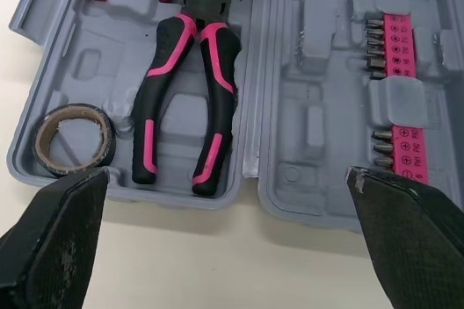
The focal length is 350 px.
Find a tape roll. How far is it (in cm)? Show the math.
Location: (77, 111)
Edges: (33, 148), (113, 128)
Size in the image = sqrt((113 - 33)**2 + (148 - 128)**2) = 82 px
Real size ~ 4.2 cm
Depth = focal length * real size / size in the image = 350 * 4.2 / 82 = 17.9 cm
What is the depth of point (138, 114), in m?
0.185
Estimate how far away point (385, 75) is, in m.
0.197
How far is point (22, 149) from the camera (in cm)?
17.6
